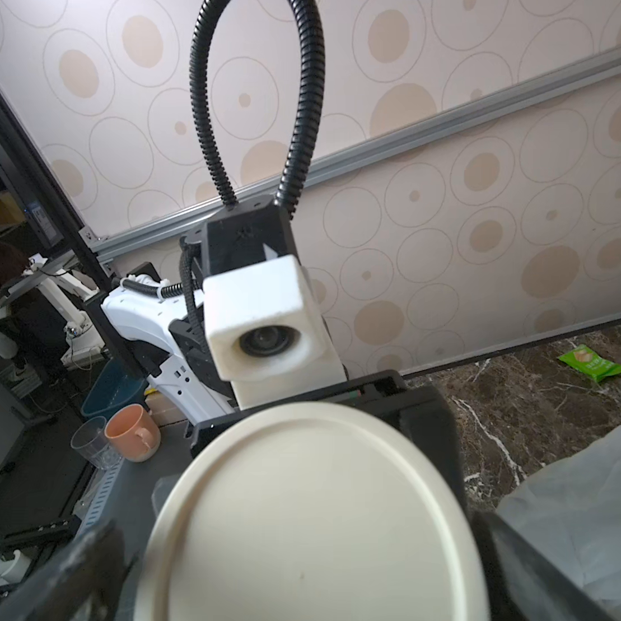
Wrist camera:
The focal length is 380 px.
Is the lid at (313,541) at a distance of less than 3 cm from the tips of the gripper fingers? Yes.
